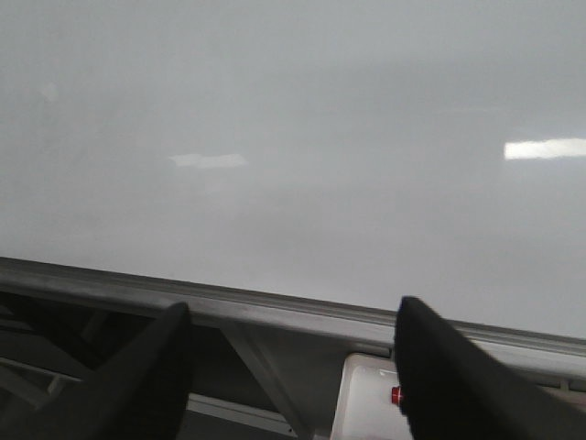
(1) Measured only along the gripper's pointing direction, how far away from the fingertips is the board seen at (x=294, y=137)?
(1) 45 mm
(2) 140 mm
(3) 79 mm
Solution: 2
(2) In the wrist cam, what up/down offset separates the end effector's pointing axis from the board seen at (x=294, y=137)?
(1) up: 23 mm
(2) down: 23 mm
Solution: 1
